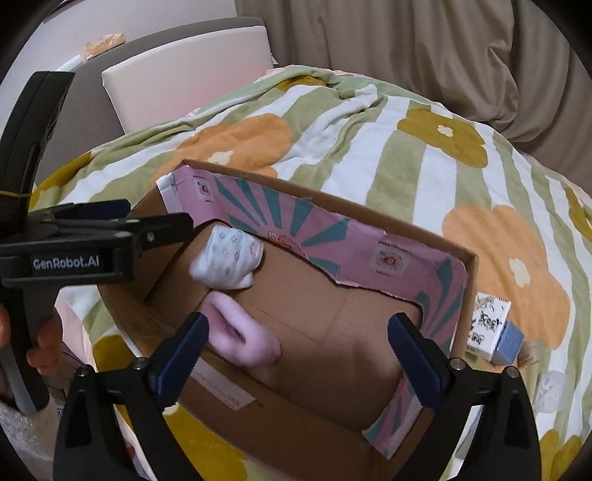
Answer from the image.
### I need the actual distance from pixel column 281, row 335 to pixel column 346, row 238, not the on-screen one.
4.4in

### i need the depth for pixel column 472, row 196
It's roughly 10.9in from the lens.

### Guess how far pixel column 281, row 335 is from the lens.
Pixel column 281, row 335 sits about 8.3in away.

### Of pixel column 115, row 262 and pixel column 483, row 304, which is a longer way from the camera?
pixel column 483, row 304

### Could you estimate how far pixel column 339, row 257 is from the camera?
Approximately 8.1in.

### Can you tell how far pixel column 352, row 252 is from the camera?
It's 7.5in away.

